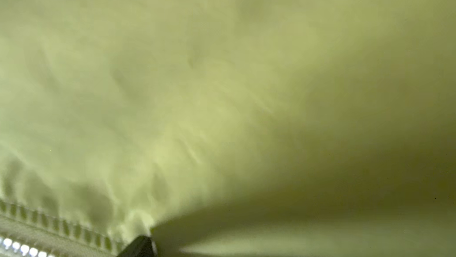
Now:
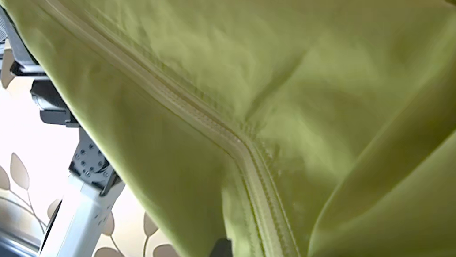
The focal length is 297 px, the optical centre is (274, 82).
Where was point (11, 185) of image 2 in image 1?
out of view
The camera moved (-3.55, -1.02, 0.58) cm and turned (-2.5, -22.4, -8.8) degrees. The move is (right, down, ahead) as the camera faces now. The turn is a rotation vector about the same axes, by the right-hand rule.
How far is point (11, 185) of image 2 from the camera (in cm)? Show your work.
Match in image 1: out of view, so can't triangulate
Depth by eye ≈ 81.6 cm
